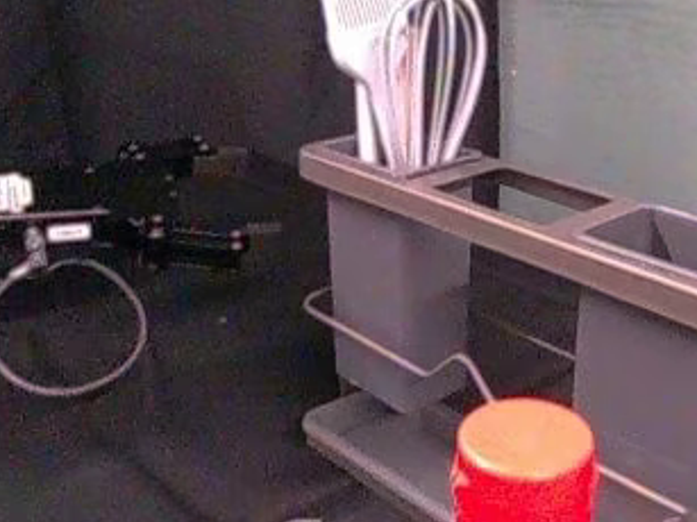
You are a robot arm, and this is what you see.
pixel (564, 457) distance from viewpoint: 17.7cm
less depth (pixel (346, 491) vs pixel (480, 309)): Pixel (346, 491)
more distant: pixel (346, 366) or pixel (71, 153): Pixel (71, 153)
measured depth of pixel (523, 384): 53.4cm
